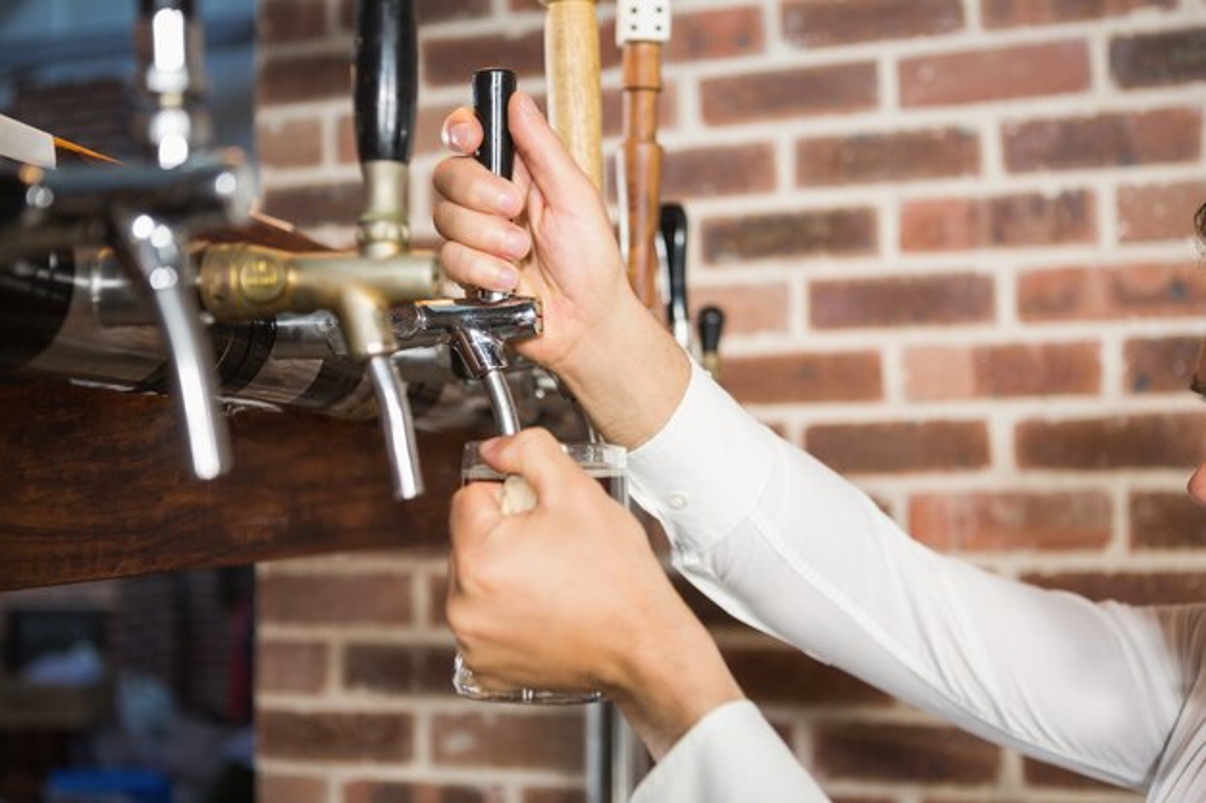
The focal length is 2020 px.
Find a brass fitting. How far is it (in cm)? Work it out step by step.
Location: (316, 287)
Edges: (199, 278), (434, 295)
Apparent span = √((434 − 199)² + (295 − 278)²) = 236 px
Actual span ≈ 10.0 cm
Depth = focal length × actual span ÷ apparent span = 2020 × 10.0 ÷ 236 = 85.6 cm
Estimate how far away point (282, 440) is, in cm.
111.3
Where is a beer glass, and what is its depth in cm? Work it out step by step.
Location: (615, 486)
Edges: (505, 701), (575, 443)
Apparent span = √((575 − 505)² + (701 − 443)²) = 267 px
Actual span ≈ 13.1 cm
Depth = focal length × actual span ÷ apparent span = 2020 × 13.1 ÷ 267 = 99.1 cm
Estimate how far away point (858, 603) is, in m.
1.295
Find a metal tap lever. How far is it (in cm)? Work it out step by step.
Location: (472, 310)
Edges: (492, 68), (499, 430)
Apparent span = √((499 − 492)² + (430 − 68)²) = 362 px
Actual span ≈ 17.2 cm
Depth = focal length × actual span ÷ apparent span = 2020 × 17.2 ÷ 362 = 96.0 cm
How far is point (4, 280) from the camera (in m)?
0.822
